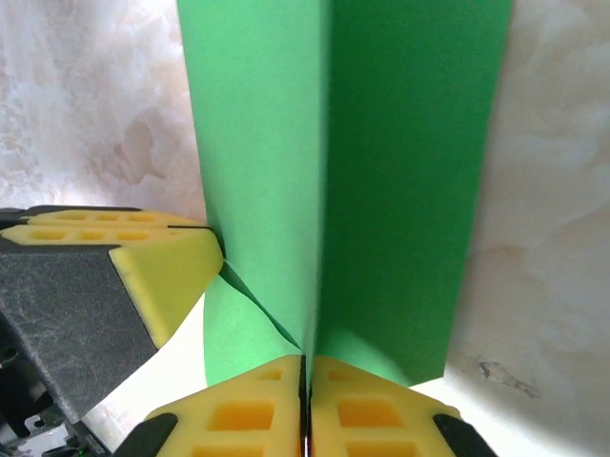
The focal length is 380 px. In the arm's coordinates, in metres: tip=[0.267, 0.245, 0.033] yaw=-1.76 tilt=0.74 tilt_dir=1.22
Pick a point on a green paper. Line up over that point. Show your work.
Green paper: at (341, 181)
Spot straight below the gripper: (360, 333)
Gap right in the picture ~ 0.008 m, after correcting for the viewing angle (in raw pixels, the point is left of the landing spot)
Gap up in the picture ~ 0.050 m
Picture right, in the arm's axes = (cos(yaw), sin(yaw)) = (cos(-1.76), sin(-1.76)) = (-0.188, -0.982)
Picture up, in the arm's axes = (-sin(yaw), cos(yaw)) = (0.982, -0.188)
Move = gap right * picture right + gap up * picture up = 0.008 * (-0.188, -0.982) + 0.050 * (0.982, -0.188) = (0.048, -0.017) m
Goal = tip + move = (0.267, 0.245) + (0.048, -0.017) = (0.315, 0.228) m
Length of the move = sqrt(0.048**2 + (-0.017)**2) = 0.051 m
Lined up to begin with (within 0.02 m)? 0.051 >= 0.02, so no
